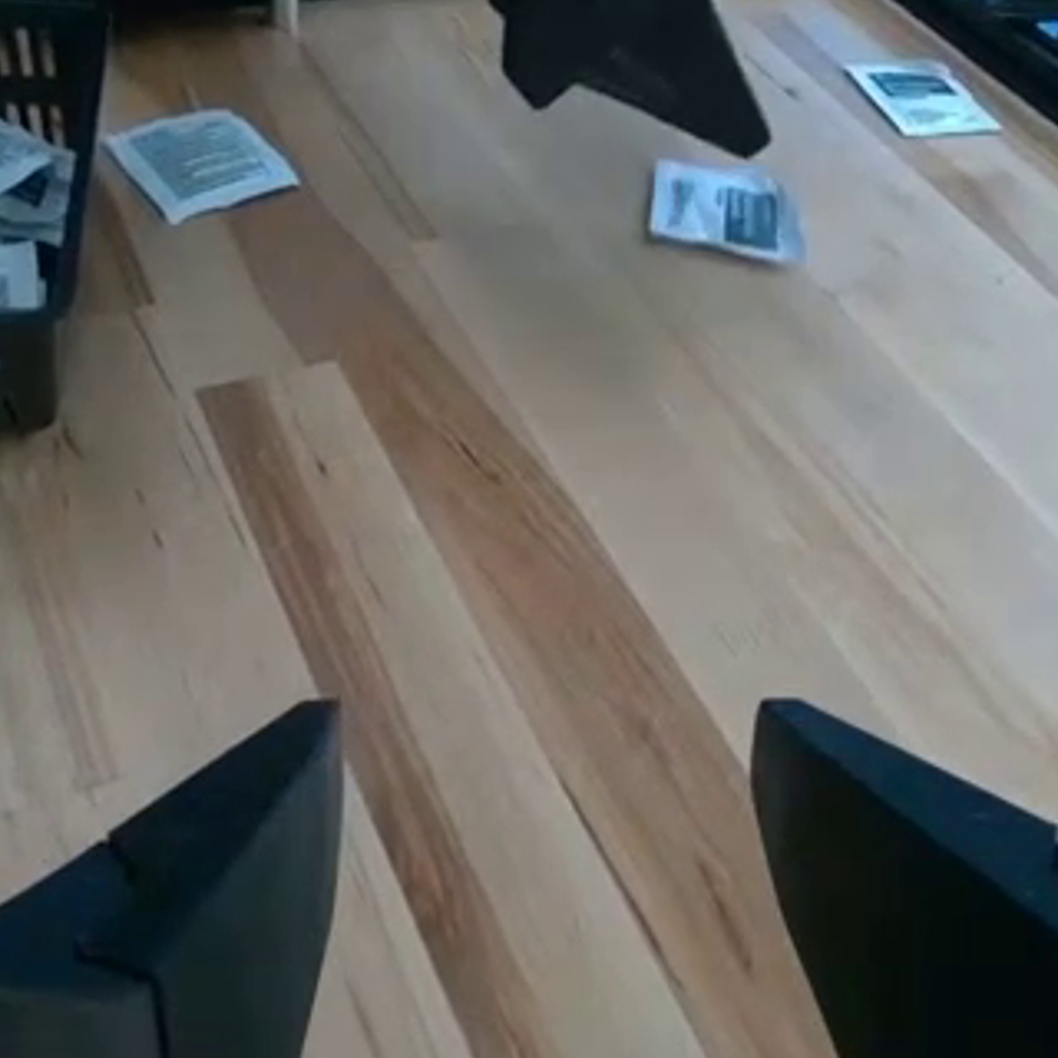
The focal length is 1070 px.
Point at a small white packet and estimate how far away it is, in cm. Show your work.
Location: (725, 209)
Edges: (651, 200), (798, 221)
Size in pixels = sqrt((798 - 651)^2 + (221 - 200)^2) = 148 px
Real size: about 5.7 cm
Distance from the camera = focal length * real size / size in pixels = 1070 * 5.7 / 148 = 41.2 cm
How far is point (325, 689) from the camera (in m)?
0.258
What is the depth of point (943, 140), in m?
0.458
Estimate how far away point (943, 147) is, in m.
0.454
